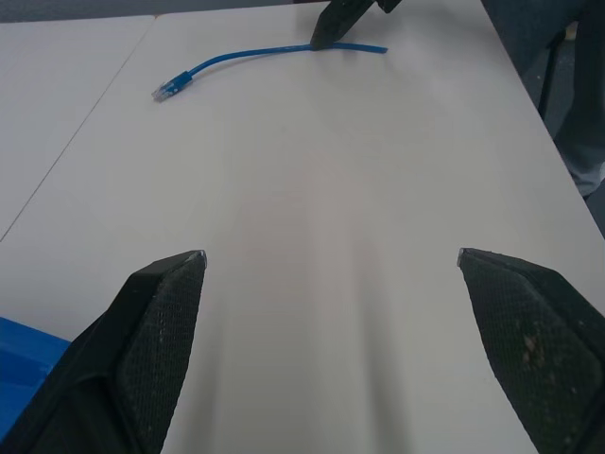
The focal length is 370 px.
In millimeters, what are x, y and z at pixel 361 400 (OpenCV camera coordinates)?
(29, 84, 182)

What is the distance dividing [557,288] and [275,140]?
25.9 centimetres

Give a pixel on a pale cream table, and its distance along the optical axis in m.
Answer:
(312, 208), 0.258 m

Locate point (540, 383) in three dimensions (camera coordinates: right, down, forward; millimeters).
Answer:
(44, 29, 69)

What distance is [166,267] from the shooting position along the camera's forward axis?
0.084 meters

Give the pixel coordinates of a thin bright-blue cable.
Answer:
(247, 53)

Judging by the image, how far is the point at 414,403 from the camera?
0.178m

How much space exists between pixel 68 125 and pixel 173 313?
35.5 cm

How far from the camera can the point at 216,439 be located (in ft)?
0.567

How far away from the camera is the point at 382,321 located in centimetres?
20.6

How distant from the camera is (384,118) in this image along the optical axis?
0.309m

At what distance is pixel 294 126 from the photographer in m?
0.314

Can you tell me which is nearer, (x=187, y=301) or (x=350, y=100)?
(x=187, y=301)

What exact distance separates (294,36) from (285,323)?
0.325 metres

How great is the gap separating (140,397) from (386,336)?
158 mm

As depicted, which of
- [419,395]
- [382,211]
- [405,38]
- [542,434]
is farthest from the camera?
[405,38]

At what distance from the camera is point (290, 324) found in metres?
0.208

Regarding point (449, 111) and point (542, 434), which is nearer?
point (542, 434)

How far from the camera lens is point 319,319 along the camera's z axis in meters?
0.209
